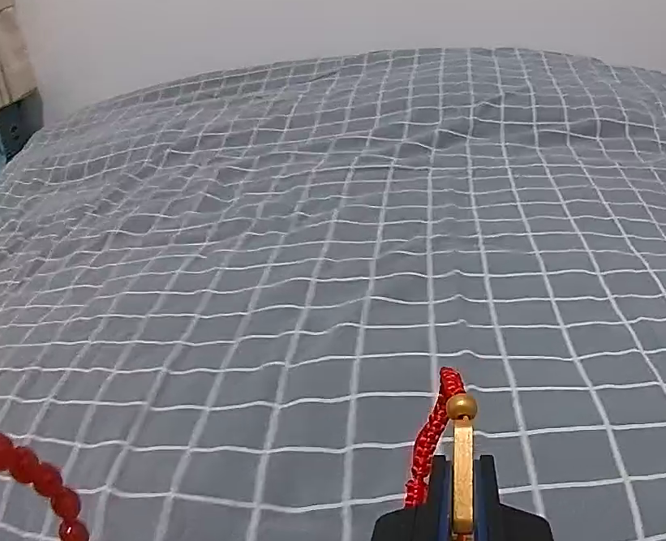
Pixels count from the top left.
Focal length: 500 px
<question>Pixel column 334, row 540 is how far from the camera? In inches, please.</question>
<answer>8.5in.</answer>
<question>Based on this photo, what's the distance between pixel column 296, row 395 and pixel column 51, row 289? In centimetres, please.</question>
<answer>It's about 37.8cm.</answer>
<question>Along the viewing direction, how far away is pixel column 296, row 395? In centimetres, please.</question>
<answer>The depth is 30.4cm.</answer>
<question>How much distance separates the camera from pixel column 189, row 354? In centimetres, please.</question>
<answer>36.5cm, roughly.</answer>
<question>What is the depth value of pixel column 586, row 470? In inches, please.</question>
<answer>The camera is 8.5in from pixel column 586, row 470.</answer>
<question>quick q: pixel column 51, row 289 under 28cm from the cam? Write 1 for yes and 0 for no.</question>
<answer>0</answer>
